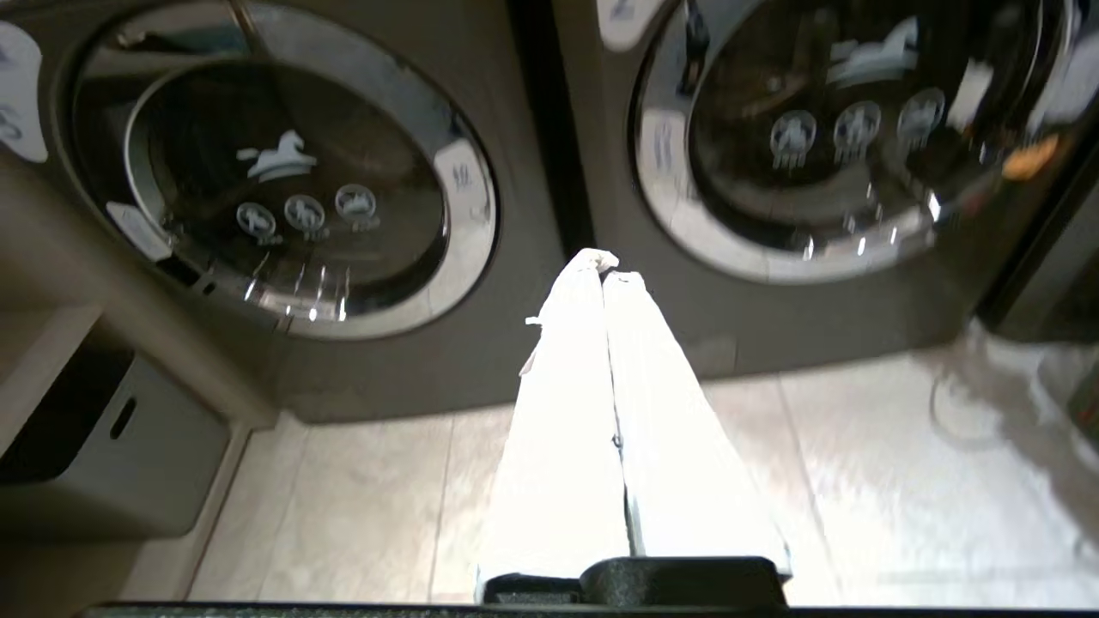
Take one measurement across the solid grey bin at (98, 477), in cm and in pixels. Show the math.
Real size: about 41.0 cm
Edges: (50, 541), (173, 379)
Size in the image = sqrt((173 - 50)^2 + (541 - 379)^2) = 203 px
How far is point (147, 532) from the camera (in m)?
1.069
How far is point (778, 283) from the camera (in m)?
0.918
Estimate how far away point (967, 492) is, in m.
0.921
